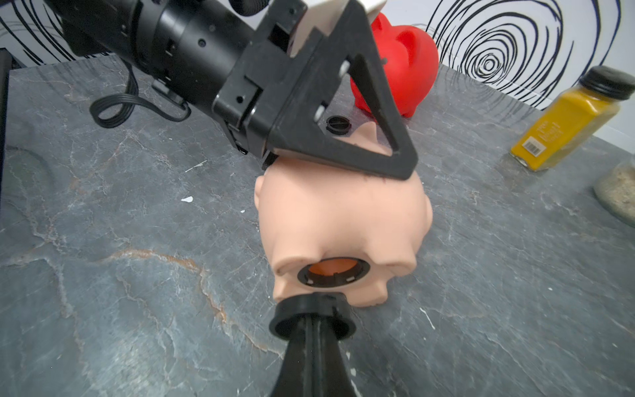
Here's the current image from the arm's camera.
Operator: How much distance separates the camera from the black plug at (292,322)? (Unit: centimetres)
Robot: 9.0 centimeters
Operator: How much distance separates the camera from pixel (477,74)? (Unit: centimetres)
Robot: 48.7 centimeters
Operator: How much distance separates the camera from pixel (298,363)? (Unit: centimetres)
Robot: 6.6 centimeters
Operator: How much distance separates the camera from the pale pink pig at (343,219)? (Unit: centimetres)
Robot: 10.9 centimeters
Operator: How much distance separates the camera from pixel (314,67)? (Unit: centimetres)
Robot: 8.6 centimeters
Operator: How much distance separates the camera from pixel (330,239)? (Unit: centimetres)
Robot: 10.8 centimeters
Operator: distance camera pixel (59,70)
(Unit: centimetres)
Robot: 34.2 centimeters
